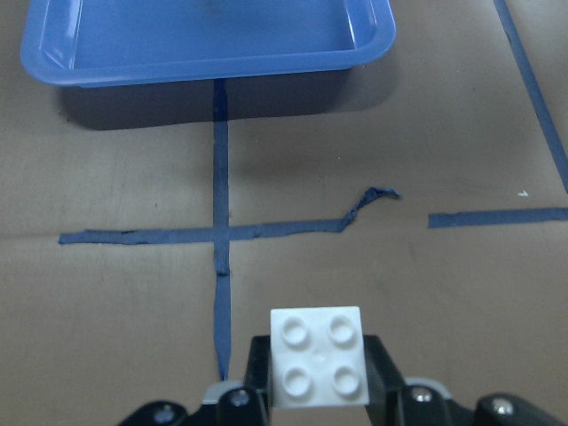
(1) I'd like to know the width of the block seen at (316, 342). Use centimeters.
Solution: Approximately 3.1cm.
